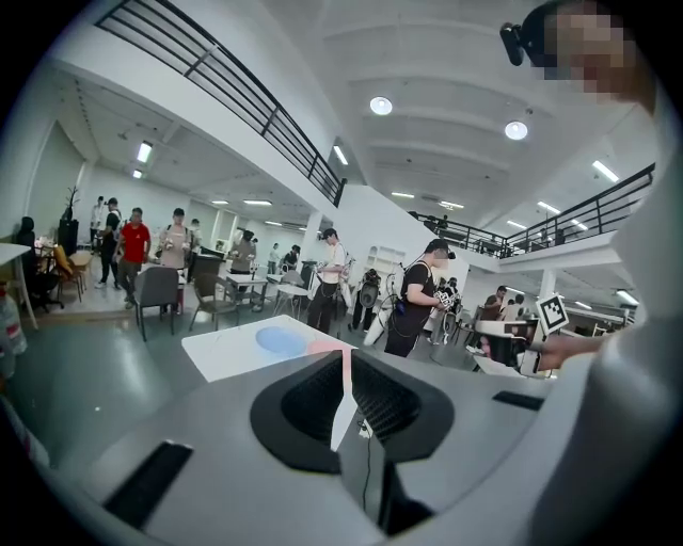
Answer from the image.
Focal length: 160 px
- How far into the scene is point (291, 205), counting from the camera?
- 16 ft
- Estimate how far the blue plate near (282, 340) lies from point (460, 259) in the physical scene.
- 15 ft
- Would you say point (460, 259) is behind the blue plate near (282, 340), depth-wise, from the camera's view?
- yes
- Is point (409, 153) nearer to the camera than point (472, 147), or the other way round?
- point (472, 147)
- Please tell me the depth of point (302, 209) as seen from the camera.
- 16 ft
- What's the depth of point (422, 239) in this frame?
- 13 ft
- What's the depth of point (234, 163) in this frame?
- 8 ft
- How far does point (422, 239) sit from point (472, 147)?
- 12 ft
